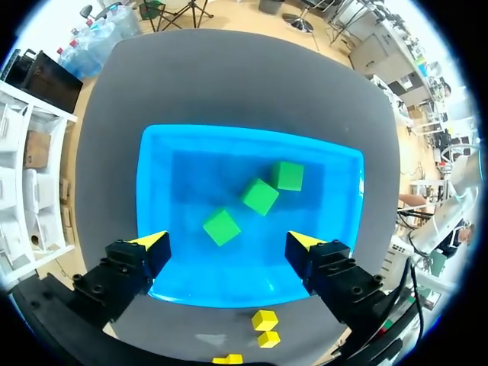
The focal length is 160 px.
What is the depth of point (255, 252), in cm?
19.6
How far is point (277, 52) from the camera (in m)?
0.21
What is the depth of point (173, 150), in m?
0.19
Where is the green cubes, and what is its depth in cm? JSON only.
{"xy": [259, 195], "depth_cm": 16.4}
